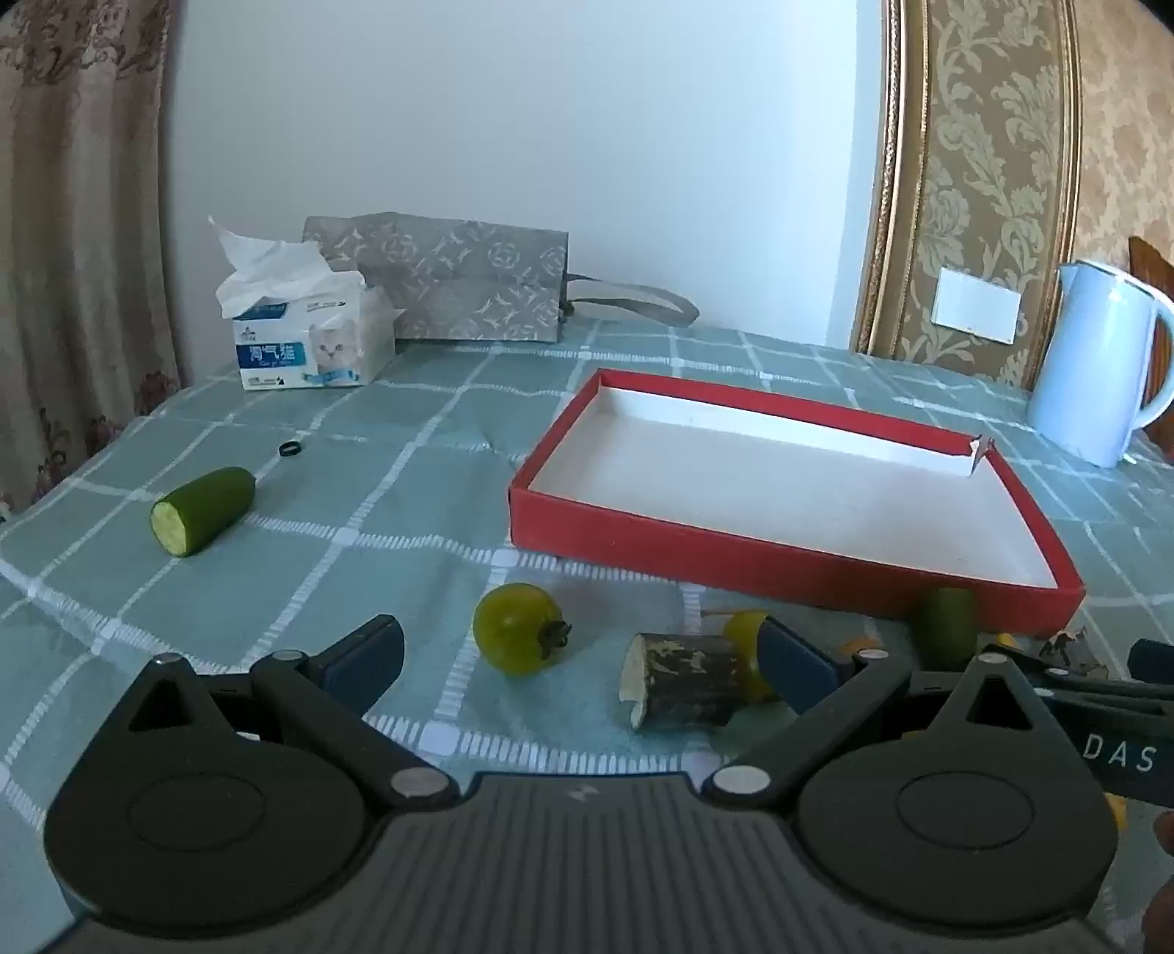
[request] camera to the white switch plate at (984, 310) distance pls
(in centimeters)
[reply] 65.6cm
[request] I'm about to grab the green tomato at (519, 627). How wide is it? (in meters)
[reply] 0.033m
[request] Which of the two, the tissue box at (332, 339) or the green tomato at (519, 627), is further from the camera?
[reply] the tissue box
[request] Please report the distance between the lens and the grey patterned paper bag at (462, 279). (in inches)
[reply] 20.6in
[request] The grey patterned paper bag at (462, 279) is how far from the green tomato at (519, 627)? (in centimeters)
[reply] 43.5cm
